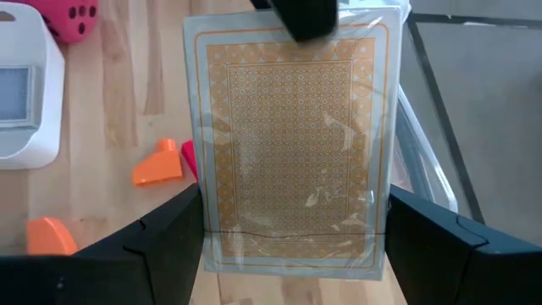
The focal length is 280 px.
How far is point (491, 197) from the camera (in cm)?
162.5
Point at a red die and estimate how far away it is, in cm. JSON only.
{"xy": [73, 17], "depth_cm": 38.1}
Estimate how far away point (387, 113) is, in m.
0.085
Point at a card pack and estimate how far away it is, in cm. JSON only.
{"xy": [291, 145], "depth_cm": 9.0}
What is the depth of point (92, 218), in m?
0.362
